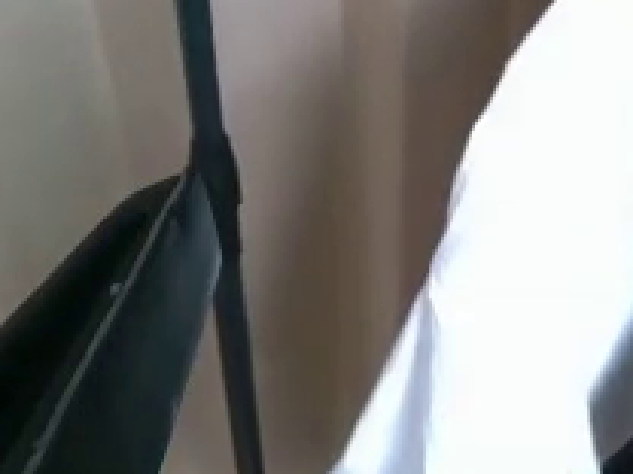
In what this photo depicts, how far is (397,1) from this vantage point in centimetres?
67.6

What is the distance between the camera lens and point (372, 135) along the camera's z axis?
30.59 inches

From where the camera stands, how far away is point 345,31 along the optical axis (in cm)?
71.0

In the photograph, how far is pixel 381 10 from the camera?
26.99 inches

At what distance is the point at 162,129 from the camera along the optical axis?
2.646 feet
